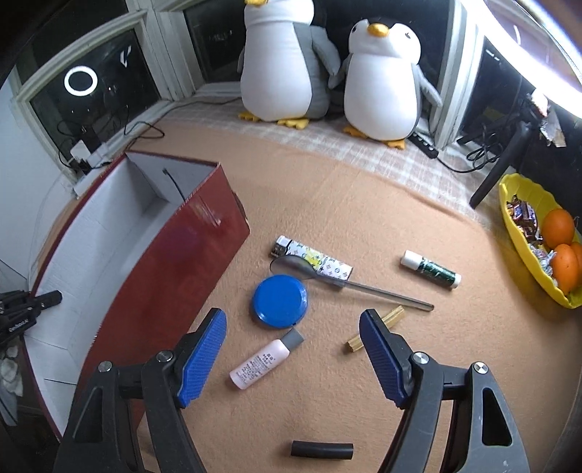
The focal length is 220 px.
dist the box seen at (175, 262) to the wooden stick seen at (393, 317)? 18.8 centimeters.
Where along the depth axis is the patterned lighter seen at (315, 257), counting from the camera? 21.9 centimeters.
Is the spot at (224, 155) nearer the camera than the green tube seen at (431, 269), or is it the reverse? The green tube seen at (431, 269).
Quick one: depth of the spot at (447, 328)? 17.9 centimeters.
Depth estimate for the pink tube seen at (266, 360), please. 17.1 centimeters.
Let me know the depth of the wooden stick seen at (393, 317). 18.2 centimeters.
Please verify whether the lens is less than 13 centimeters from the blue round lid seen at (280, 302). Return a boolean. False
